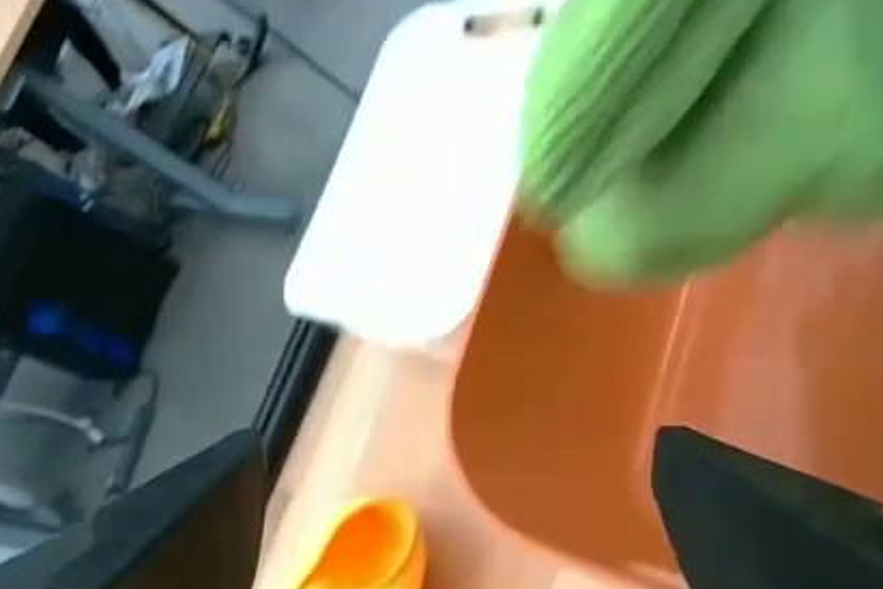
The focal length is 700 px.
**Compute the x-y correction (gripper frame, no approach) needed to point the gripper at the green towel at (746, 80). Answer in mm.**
47 mm right / 58 mm up

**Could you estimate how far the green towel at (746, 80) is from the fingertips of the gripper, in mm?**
78 mm

